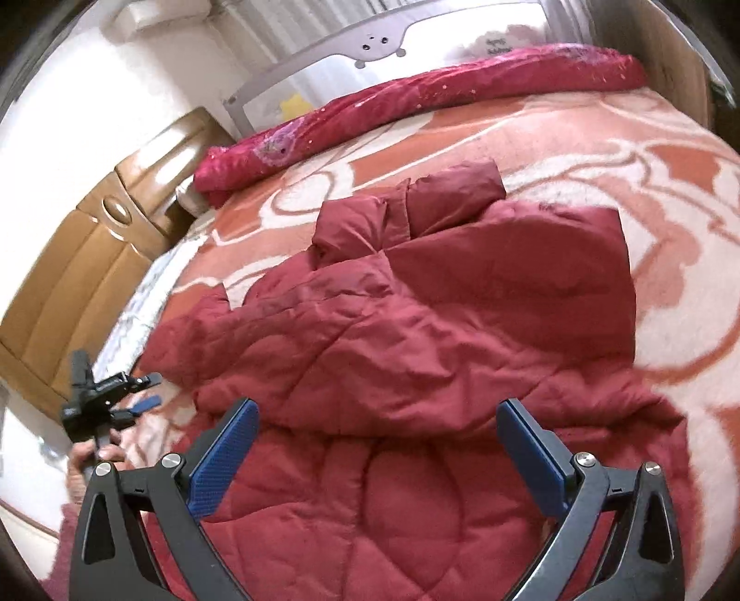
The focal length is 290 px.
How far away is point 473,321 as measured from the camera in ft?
0.609

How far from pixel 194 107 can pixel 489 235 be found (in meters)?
1.945

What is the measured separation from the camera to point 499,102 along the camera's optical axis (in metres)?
0.552

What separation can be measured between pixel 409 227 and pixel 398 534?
282 mm

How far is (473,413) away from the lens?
0.146 meters

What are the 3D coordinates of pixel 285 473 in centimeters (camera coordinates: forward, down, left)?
(18.6, 11.8, 6.9)

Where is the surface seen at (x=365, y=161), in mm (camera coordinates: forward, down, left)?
(592, -363, 25)

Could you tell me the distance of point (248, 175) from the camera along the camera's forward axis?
919 mm

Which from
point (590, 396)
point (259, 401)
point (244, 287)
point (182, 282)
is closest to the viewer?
point (590, 396)

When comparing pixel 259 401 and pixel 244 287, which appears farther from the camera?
pixel 244 287

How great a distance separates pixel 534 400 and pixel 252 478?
0.216 metres

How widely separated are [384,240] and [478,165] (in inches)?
5.94

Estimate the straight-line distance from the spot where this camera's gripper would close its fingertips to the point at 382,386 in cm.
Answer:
4.6

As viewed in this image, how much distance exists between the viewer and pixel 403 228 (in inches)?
11.87

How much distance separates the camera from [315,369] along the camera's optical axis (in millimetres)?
205

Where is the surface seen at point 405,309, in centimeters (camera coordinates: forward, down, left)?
(20.5, -0.6, -2.2)

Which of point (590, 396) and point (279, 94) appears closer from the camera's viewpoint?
point (590, 396)

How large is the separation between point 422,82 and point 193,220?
1.180 metres

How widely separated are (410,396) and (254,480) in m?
0.150

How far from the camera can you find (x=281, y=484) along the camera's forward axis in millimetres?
181

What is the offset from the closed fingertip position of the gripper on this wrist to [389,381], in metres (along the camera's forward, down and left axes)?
(0.045, 0.003, -0.008)

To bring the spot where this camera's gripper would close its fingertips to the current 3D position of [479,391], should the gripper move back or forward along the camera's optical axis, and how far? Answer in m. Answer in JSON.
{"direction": "forward", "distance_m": 0.021}

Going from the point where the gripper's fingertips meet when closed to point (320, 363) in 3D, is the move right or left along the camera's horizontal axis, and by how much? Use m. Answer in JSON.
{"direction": "left", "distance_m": 0.041}

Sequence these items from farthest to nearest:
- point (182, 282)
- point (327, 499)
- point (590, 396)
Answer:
1. point (182, 282)
2. point (327, 499)
3. point (590, 396)

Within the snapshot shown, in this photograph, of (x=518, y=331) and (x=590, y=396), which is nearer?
(x=590, y=396)

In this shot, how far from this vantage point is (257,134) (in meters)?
0.953

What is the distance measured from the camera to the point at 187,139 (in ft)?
3.585
